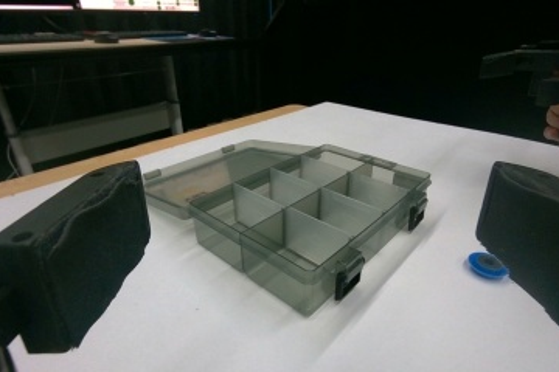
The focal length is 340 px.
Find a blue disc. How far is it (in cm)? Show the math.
Location: (486, 265)
Edges: (473, 253), (498, 278)
Size in the image = √((498 − 473)² + (278 − 253)²) = 35 px
Real size ≈ 2.6 cm
Depth = focal length × real size / size in the image = 340 × 2.6 / 35 = 25.3 cm
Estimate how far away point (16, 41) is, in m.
1.100
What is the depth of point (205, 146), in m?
0.518
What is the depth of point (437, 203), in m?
0.364
